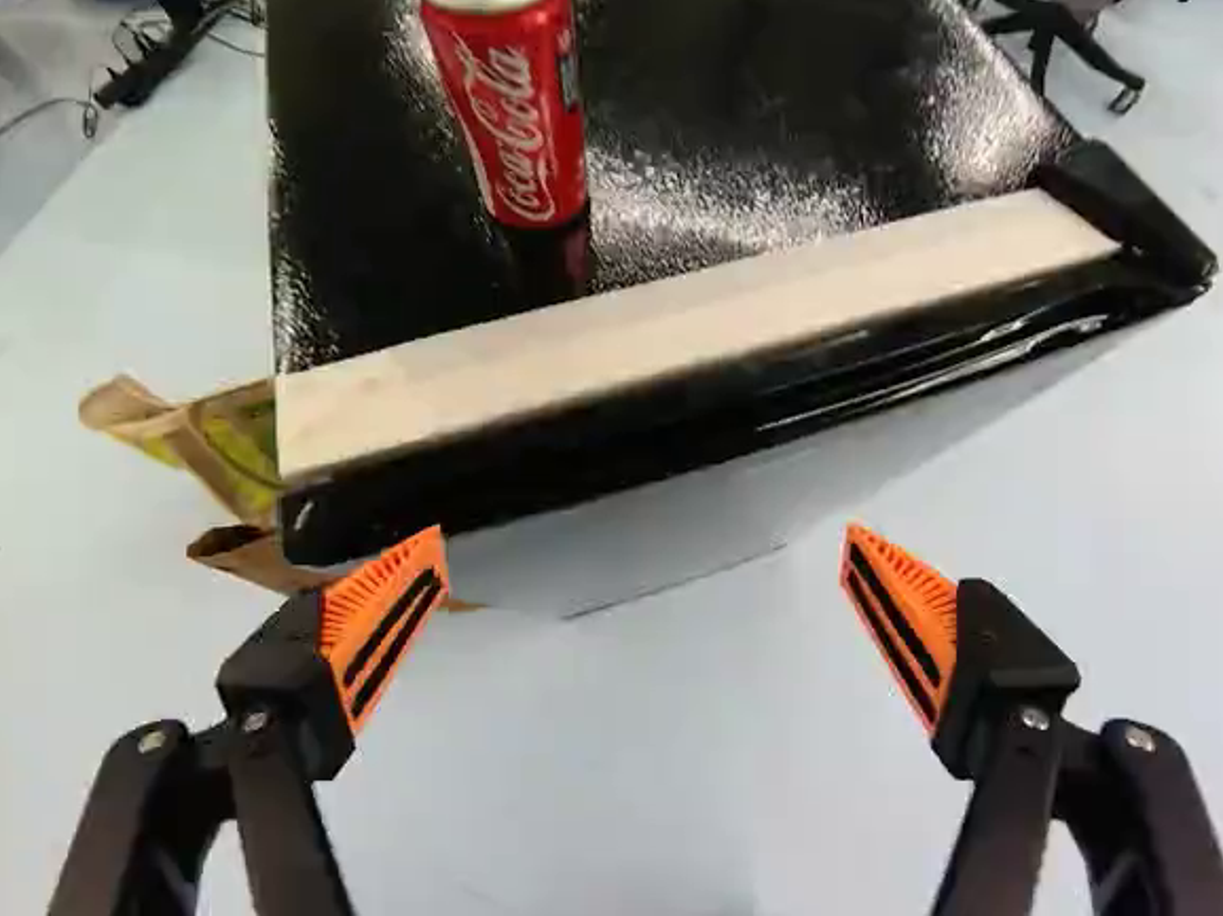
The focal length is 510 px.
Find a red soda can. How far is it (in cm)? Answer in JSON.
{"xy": [510, 89], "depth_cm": 20.2}
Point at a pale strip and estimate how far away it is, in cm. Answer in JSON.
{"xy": [703, 333], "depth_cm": 24.5}
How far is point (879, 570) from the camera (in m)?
0.153
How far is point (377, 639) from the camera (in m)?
0.139
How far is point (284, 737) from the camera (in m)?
0.102
